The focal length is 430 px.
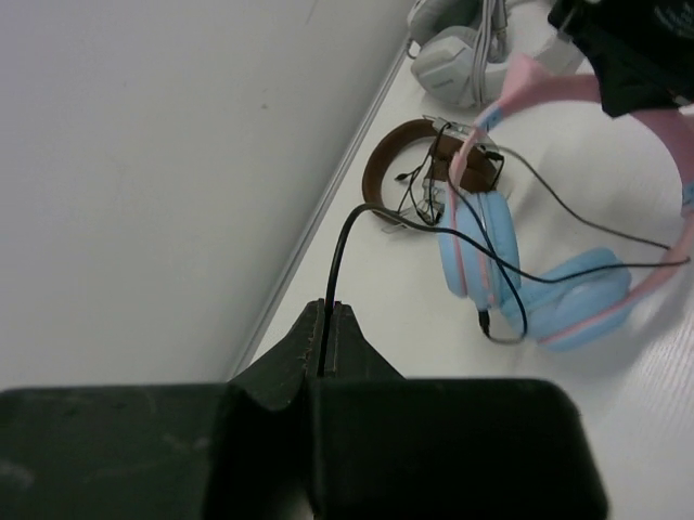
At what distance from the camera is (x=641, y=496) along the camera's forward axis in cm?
33.9

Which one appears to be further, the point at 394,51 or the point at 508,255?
the point at 394,51

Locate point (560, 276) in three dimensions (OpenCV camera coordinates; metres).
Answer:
(0.142, 0.011, 0.288)

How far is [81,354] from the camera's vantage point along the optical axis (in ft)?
1.76

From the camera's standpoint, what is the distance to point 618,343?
37.9 centimetres

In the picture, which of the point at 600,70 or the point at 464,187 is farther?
the point at 464,187

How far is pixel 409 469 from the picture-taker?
0.099ft

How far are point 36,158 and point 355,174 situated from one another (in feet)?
1.29

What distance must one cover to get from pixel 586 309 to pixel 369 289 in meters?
0.31

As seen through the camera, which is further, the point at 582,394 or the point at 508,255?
the point at 582,394

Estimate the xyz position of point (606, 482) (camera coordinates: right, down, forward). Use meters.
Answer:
(0.215, 0.187, 0.354)

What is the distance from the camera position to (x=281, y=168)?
2.116 ft

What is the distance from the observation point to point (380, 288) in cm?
55.2

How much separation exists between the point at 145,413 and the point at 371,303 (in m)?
0.52

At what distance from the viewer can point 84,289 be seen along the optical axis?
1.692 feet

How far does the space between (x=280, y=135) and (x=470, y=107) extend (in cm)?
27.0

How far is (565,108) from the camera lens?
0.47 meters

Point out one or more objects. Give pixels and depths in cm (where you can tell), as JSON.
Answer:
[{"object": "blue cups", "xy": [461, 267], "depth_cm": 31.4}, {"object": "thin dark cable", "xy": [341, 244]}]
